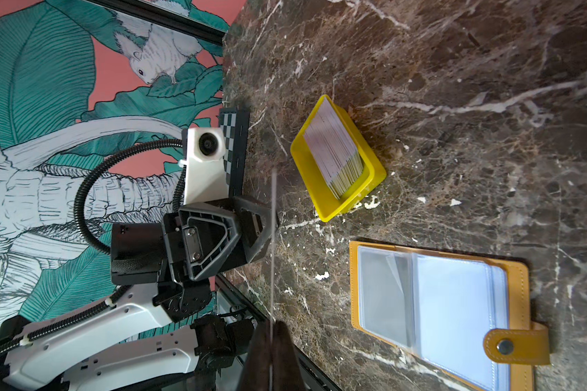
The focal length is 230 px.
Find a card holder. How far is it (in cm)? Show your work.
Location: (483, 293)
Edges: (440, 368), (455, 254)
Size in the image = sqrt((455 - 440)**2 + (368 - 254)**2) = 115 px
Real size ~ 10.2 cm
Distance from the camera = focal length * real size / size in the image = 230 * 10.2 / 115 = 20.4 cm
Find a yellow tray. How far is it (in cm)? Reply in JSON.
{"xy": [330, 207], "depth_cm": 30.5}
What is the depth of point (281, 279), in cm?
45.7
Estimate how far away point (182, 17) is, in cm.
69.9
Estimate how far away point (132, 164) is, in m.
0.67
